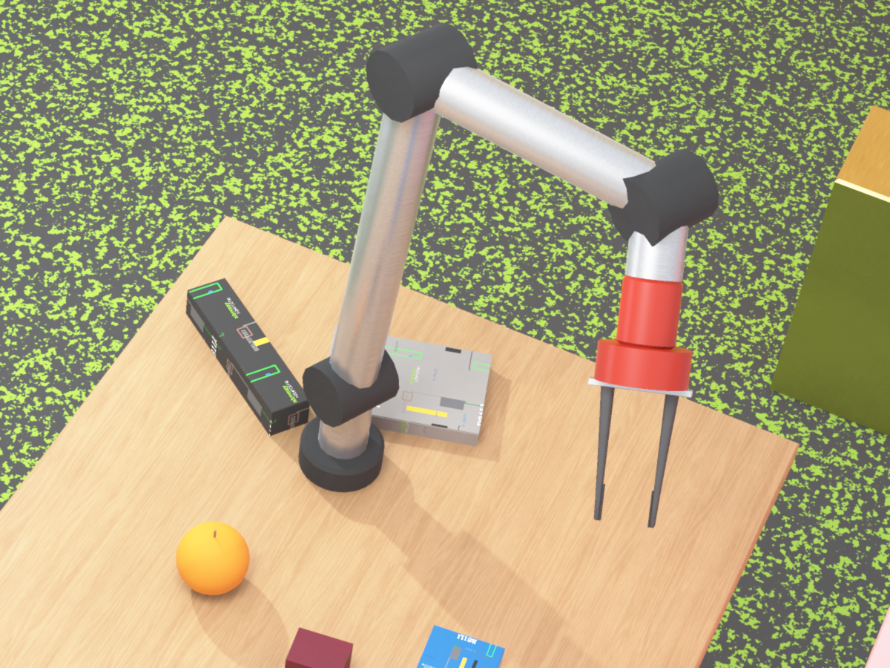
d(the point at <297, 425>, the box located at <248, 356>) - 0.09 meters
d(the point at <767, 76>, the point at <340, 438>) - 1.88 meters
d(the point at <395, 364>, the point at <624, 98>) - 1.55 meters
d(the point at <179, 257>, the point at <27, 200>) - 0.26 meters
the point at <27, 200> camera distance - 3.81 meters
